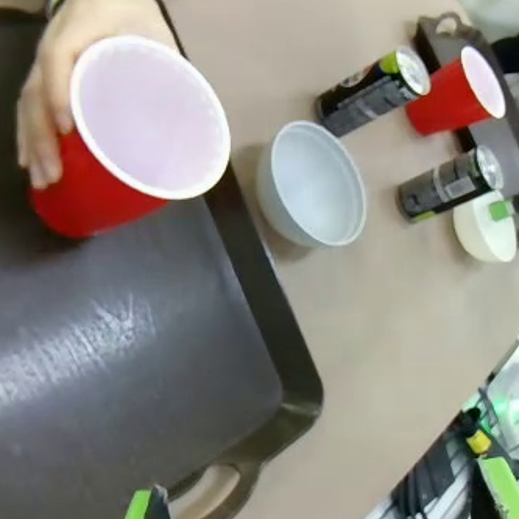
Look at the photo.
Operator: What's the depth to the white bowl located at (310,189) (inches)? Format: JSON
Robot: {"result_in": 20.7}
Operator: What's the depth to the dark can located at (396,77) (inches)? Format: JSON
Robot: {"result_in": 20.5}
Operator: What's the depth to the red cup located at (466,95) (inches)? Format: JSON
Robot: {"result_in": 25.6}
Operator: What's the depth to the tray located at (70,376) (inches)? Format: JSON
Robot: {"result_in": 13.5}
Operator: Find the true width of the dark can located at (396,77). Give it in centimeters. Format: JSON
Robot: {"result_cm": 4.8}
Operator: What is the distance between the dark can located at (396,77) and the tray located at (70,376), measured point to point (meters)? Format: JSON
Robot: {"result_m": 0.400}
